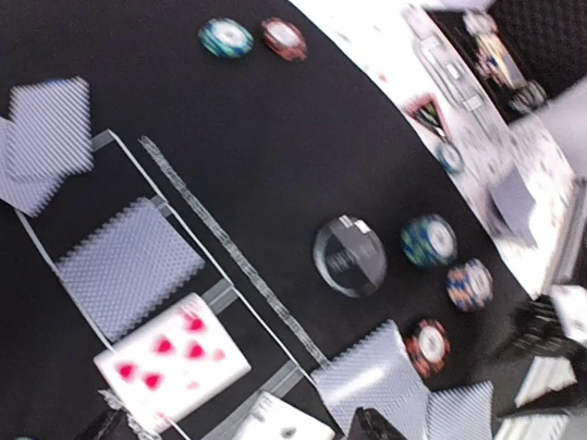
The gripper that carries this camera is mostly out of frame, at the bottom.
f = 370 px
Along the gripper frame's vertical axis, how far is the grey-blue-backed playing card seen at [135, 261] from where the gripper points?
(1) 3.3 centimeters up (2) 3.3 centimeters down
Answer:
2
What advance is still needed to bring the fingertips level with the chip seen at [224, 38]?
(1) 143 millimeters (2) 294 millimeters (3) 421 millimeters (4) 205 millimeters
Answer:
2
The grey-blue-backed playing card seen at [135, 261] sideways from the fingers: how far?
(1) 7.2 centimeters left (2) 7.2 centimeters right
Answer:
1
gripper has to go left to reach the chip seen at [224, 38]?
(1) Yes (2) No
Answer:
1
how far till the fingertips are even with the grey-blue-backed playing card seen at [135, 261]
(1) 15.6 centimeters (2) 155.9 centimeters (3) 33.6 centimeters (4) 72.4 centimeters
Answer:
1
